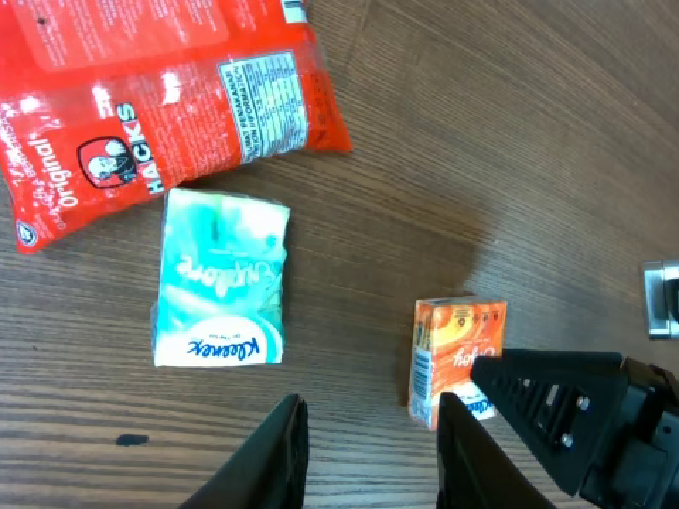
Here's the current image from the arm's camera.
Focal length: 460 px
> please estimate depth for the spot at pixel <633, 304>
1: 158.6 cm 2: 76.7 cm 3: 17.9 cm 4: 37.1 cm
4: 37.1 cm
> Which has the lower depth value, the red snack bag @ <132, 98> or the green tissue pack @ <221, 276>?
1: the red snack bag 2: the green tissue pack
1: the red snack bag
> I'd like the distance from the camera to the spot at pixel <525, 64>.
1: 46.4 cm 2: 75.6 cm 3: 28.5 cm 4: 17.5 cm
3: 28.5 cm
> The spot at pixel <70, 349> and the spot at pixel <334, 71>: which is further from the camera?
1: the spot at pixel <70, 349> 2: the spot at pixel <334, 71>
2: the spot at pixel <334, 71>
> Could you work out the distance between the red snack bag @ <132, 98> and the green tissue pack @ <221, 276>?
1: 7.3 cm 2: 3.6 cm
1: 7.3 cm
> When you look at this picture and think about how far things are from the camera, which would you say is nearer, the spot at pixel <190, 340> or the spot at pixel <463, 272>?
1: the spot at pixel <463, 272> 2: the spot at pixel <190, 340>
2: the spot at pixel <190, 340>
